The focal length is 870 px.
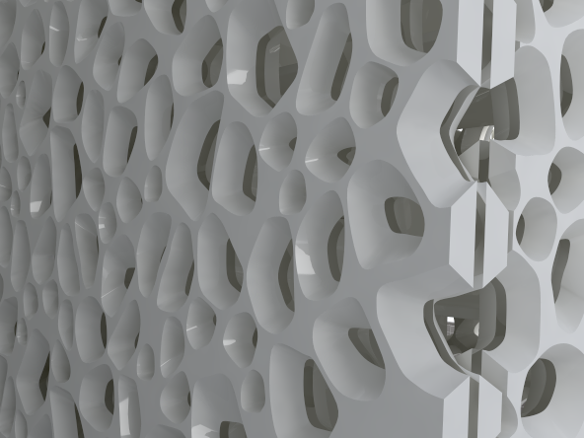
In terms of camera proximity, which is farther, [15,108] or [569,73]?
[15,108]

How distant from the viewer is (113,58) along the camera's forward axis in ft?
6.99

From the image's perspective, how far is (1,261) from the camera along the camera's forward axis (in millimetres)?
2597

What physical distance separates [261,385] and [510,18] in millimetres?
759

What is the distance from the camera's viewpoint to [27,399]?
240cm

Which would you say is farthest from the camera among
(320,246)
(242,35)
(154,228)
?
(154,228)

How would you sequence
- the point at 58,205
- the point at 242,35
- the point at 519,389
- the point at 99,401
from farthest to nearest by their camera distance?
the point at 58,205 → the point at 99,401 → the point at 242,35 → the point at 519,389

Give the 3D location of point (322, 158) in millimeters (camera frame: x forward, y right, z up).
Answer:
(1440, 50, 99)

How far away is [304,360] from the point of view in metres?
1.48

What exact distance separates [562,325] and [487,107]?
0.95m

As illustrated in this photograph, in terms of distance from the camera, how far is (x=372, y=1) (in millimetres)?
1334

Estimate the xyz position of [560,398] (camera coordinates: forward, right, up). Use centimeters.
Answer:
(137, 43, -29)

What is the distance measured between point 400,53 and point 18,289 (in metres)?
1.55

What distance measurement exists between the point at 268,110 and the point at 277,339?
0.42 metres

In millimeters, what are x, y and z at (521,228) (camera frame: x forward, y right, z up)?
(1411, 375, -15)

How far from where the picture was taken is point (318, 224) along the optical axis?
1.44 meters

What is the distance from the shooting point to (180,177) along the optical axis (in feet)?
5.94

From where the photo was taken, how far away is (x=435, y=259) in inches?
46.5

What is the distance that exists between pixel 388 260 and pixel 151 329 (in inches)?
28.6

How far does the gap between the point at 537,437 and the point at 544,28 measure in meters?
0.61

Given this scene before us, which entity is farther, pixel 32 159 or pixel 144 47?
pixel 32 159

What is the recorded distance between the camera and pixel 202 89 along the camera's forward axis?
179cm

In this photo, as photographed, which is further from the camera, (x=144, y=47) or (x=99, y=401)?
(x=99, y=401)
